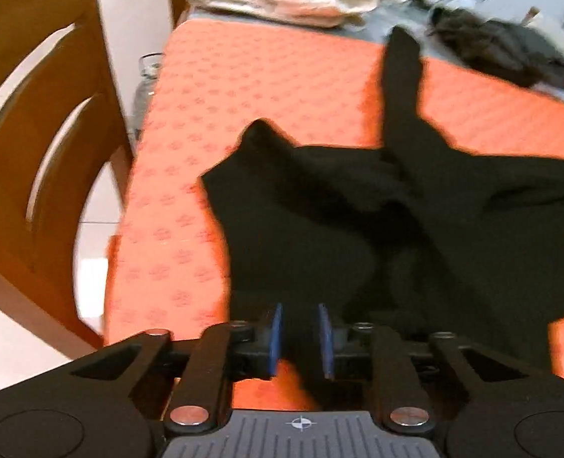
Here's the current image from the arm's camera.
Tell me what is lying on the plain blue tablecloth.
The cloth is orange and patterned, not plain blue; black fabric lies on it.

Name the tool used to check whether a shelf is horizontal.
A spirit level

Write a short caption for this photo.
A robot gripper hovers over dark fabric spread on a patterned tablecloth beside a wooden chair.

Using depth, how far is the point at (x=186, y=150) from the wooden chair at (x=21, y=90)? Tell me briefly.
About 229 millimeters, straight-line.

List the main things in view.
Black fabric, orange patterned cloth, wooden chair, gripper

